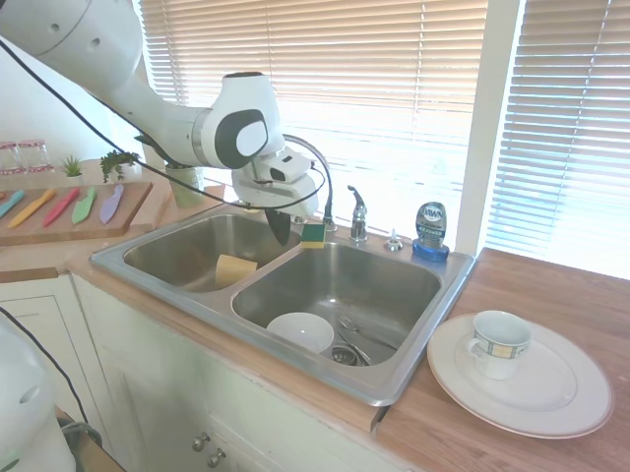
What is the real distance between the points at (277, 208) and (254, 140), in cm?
19.4
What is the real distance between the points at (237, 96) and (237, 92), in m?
0.007
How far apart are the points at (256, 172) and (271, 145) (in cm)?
5.7
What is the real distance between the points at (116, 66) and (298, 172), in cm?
33.3
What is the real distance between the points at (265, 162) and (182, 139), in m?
0.145
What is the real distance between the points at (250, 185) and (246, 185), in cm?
1.3
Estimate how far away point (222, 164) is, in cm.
59.1
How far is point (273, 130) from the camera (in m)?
0.665
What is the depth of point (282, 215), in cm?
77.8
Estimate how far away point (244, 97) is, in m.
0.606
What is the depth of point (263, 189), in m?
0.753
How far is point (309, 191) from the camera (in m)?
0.703
